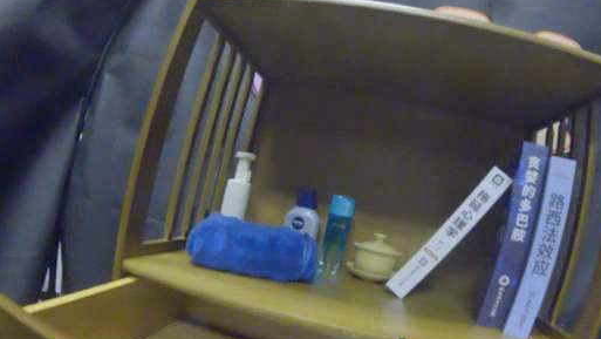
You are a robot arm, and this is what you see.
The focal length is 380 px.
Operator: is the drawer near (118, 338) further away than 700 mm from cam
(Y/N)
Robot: N.
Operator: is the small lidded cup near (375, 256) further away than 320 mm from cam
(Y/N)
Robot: Y.
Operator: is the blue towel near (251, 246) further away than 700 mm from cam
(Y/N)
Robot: N.
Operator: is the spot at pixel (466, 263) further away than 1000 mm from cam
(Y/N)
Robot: N.
